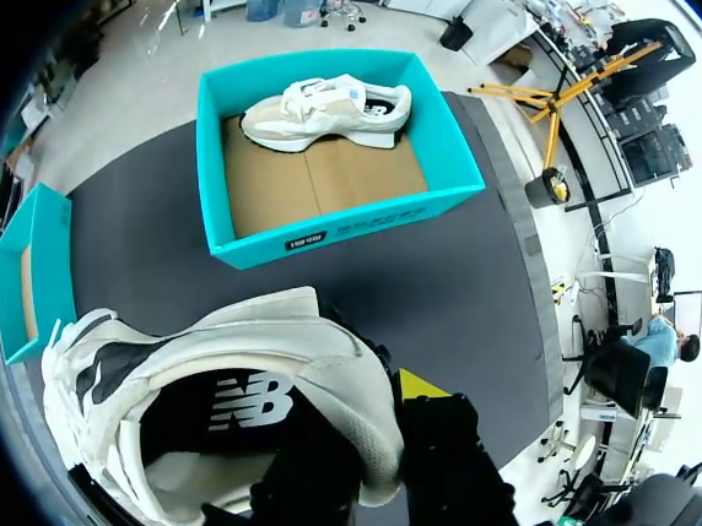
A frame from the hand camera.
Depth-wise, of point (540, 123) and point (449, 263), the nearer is point (449, 263).
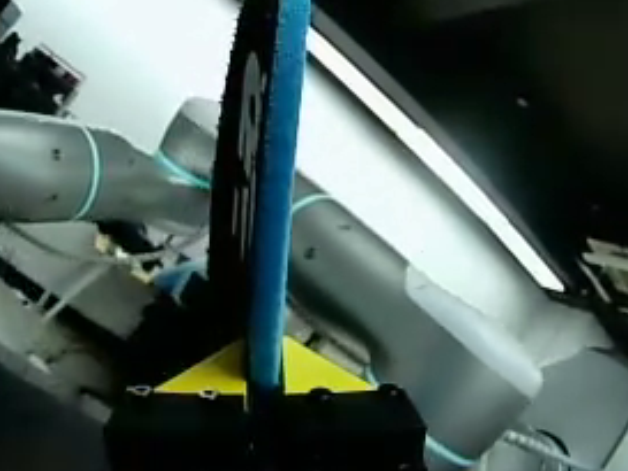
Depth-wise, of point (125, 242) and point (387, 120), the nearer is point (125, 242).
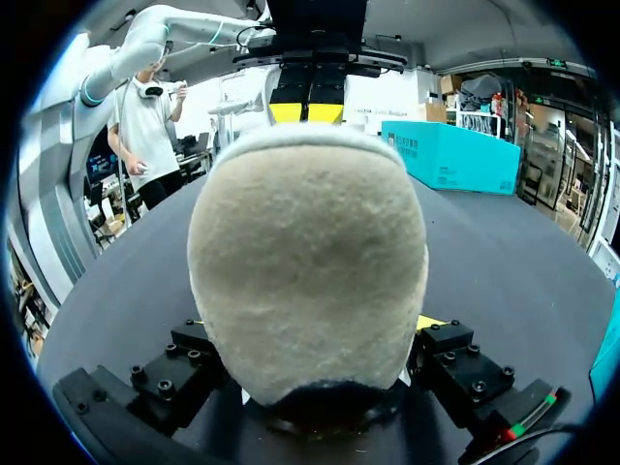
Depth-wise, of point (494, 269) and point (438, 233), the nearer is point (494, 269).
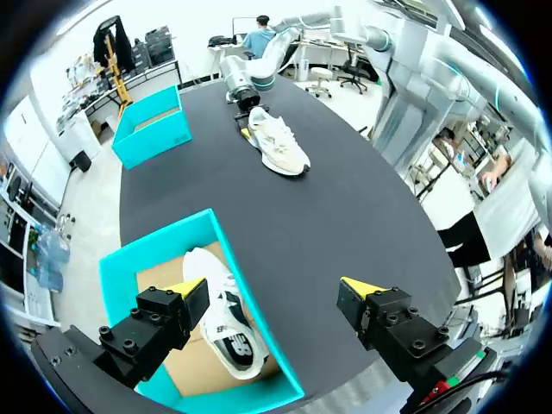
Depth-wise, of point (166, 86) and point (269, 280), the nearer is point (269, 280).
